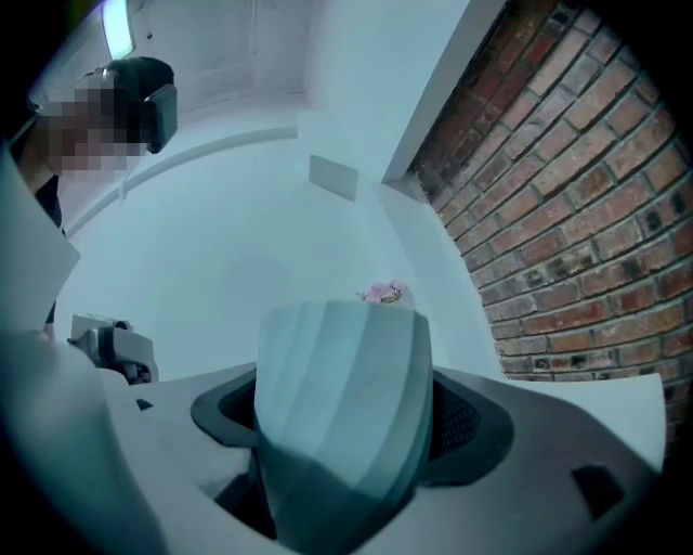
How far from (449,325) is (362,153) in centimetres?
69.4

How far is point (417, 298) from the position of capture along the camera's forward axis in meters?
0.443

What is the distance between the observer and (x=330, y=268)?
547 mm

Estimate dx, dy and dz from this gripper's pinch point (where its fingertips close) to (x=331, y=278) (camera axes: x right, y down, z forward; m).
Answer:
(-0.044, -0.054, 0.430)

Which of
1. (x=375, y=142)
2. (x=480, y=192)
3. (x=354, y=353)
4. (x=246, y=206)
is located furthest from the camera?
(x=246, y=206)

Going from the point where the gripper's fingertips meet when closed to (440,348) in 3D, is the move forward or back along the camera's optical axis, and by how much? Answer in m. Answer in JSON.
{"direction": "forward", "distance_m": 0.281}

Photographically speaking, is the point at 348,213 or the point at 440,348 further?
the point at 348,213

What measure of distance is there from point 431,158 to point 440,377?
65.4cm

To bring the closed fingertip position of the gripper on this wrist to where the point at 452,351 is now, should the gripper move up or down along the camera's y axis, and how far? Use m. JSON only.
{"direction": "down", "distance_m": 0.146}

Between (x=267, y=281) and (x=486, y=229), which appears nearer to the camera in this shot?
(x=486, y=229)

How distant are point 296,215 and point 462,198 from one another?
57.7 centimetres

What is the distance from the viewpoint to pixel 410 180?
56.1 centimetres

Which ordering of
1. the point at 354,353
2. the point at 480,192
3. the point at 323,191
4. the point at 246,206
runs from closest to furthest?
the point at 354,353, the point at 480,192, the point at 246,206, the point at 323,191

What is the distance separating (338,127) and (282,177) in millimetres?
370

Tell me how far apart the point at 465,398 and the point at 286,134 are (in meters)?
1.222

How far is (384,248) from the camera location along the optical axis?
55.0 centimetres

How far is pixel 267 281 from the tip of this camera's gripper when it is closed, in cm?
45.5

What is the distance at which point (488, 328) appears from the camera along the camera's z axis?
0.406 metres

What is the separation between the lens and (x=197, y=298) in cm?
41.4

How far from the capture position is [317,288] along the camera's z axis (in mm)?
514

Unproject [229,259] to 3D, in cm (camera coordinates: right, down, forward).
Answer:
(-39.9, -6.3, 48.0)

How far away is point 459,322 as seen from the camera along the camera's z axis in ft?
1.338

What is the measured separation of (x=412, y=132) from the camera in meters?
0.364

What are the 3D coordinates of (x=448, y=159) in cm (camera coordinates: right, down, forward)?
(31.9, -37.3, 40.0)

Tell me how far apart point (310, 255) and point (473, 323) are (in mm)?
567

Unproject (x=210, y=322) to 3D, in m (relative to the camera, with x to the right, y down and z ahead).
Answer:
(-0.416, 0.134, 0.404)

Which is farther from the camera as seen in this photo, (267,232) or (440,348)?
(267,232)
